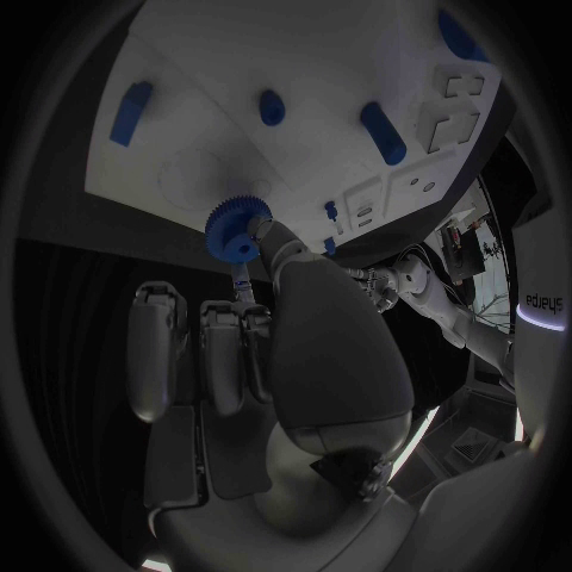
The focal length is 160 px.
Pixel x=171, y=241 is at a depth of 177mm.
The estimated distance from pixel x=350, y=137 to pixel x=200, y=261 is 256mm.
In the depth comparison of pixel x=265, y=145 and pixel x=331, y=229, the closer one is pixel x=265, y=145.
From the lens, pixel x=200, y=261 is about 253mm away.
